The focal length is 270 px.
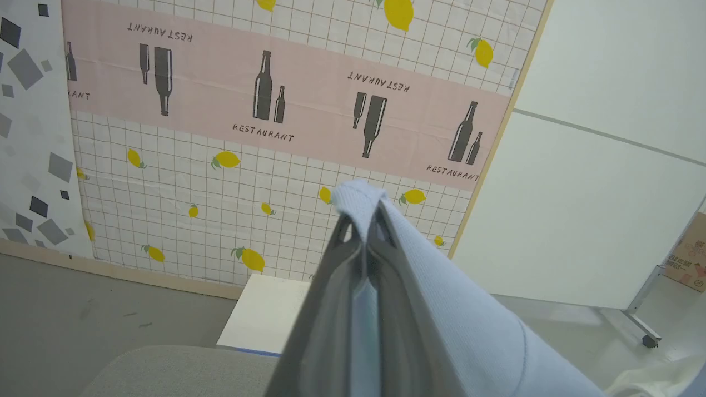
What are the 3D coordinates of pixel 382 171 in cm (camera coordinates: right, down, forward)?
(9.3, -8.6, 83.4)

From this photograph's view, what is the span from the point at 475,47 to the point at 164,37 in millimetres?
815

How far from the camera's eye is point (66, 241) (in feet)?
2.962

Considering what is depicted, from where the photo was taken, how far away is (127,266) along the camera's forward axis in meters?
0.952

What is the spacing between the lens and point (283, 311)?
2.842 ft

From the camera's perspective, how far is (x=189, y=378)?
0.439 metres

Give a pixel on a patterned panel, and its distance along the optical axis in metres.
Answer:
(264, 136), 0.773 metres

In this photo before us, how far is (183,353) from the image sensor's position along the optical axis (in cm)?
48.2

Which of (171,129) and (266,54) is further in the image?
(171,129)

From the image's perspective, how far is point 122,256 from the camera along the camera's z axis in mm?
934

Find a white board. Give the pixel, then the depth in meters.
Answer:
(264, 315), 0.838 meters

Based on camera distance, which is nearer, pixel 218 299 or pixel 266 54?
pixel 266 54

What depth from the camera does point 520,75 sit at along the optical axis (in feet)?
2.420

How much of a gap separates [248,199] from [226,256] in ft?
0.791

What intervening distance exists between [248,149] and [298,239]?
33.6 centimetres

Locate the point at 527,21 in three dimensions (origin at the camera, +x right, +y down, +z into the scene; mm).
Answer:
(471, -476, 685)

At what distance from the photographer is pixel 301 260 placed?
37.63 inches

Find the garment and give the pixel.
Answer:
(458,332)

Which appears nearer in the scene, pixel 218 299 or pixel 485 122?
pixel 485 122

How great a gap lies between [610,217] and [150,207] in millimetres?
1776
